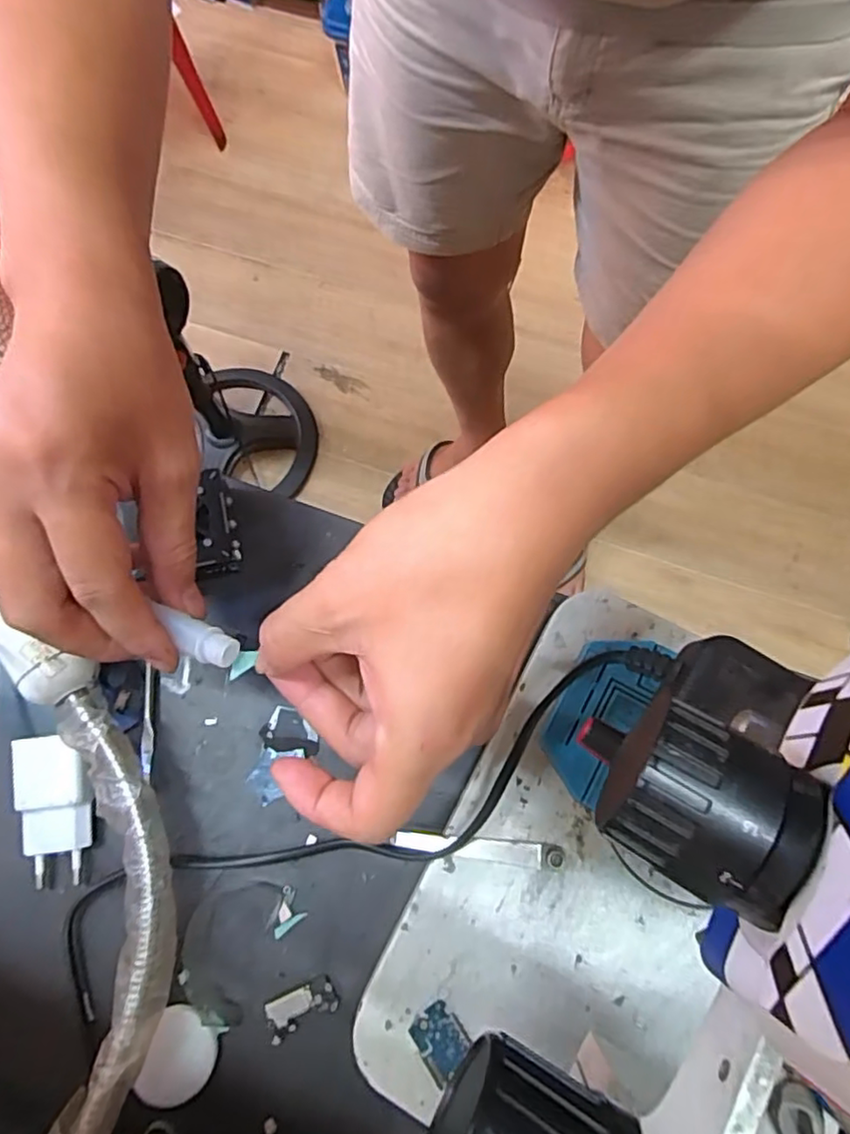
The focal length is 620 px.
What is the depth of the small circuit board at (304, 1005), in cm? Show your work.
Edge pixels: (267, 1026), (335, 987)
Actual span ≈ 3.8 cm
Span in the image = sqrt((335 - 267)^2 + (1026 - 987)^2) = 78 px
Distance from the camera = focal length * actual span / span in the image = 620 * 3.8 / 78 = 30.2 cm
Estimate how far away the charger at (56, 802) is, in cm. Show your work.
Edge pixels: (38, 736), (50, 887)
Actual span ≈ 7.7 cm
Span in the image = sqrt((50 - 38)^2 + (887 - 736)^2) = 151 px
Distance from the camera = focal length * actual span / span in the image = 620 * 7.7 / 151 = 31.6 cm
